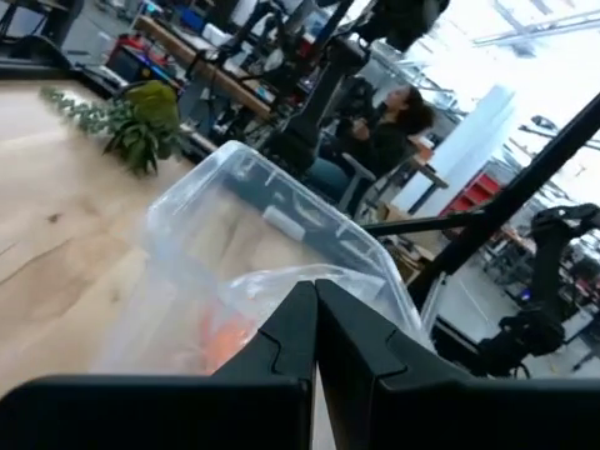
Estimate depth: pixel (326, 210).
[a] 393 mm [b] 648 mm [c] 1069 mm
a

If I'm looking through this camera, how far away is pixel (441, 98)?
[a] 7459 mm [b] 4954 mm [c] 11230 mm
b

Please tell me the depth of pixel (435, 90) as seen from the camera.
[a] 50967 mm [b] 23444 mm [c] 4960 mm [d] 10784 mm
c

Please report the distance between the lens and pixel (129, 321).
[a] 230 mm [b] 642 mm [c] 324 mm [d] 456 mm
c

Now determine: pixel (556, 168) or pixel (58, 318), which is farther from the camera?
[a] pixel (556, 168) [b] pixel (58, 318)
a

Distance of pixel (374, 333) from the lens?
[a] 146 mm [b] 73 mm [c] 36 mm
b

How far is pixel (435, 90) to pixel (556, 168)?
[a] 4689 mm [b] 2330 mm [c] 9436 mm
a

